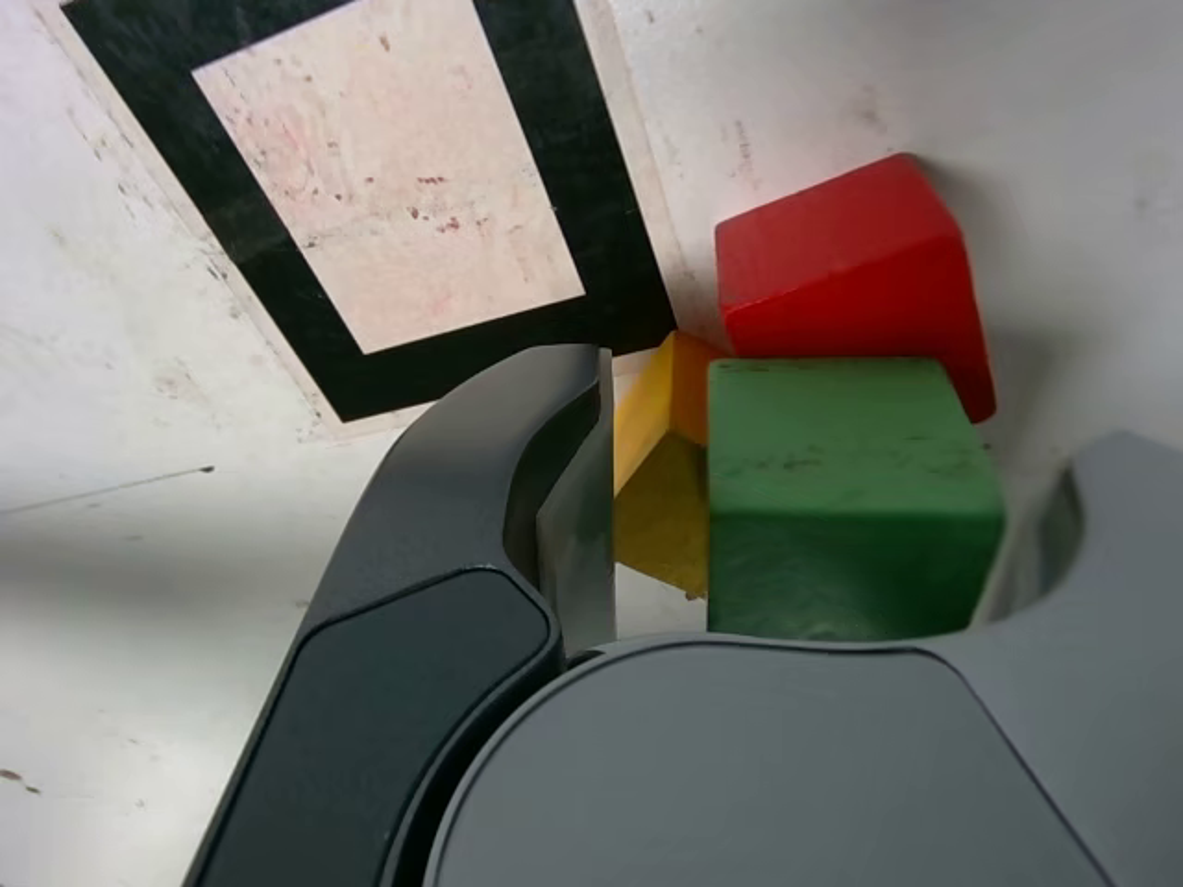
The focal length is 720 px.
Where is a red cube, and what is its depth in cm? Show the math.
Pixel: (853, 267)
Edges: (729, 332), (971, 280)
Size in the image = √((971 - 729)² + (332 - 280)²) = 248 px
True size ≈ 4.2 cm
Depth = focal length · true size / size in the image = 720 · 4.2 / 248 = 12.2 cm
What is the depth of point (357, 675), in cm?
6.8
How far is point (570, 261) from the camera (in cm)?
16.5
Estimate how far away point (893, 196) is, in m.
0.132
